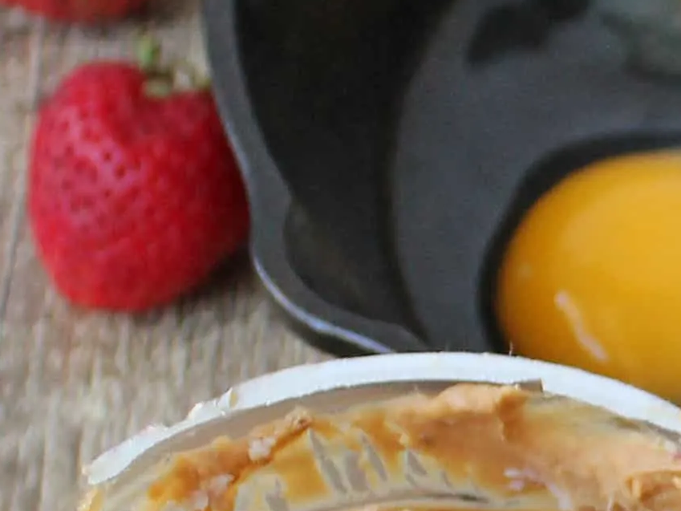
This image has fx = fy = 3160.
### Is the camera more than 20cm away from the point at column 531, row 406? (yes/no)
yes

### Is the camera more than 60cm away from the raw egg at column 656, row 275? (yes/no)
no

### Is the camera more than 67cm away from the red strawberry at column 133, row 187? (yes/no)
no

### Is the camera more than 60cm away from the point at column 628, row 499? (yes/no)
no

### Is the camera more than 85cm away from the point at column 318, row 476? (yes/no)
no

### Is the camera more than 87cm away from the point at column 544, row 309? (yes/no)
no

